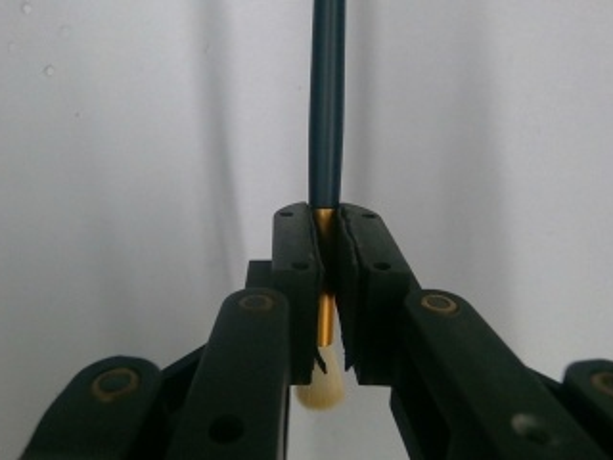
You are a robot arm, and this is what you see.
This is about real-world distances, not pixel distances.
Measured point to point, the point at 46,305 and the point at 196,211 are 6.9 cm apart.
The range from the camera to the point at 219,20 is 15.3 cm.
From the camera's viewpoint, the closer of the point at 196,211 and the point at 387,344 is the point at 387,344.
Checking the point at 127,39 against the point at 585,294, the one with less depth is the point at 127,39.
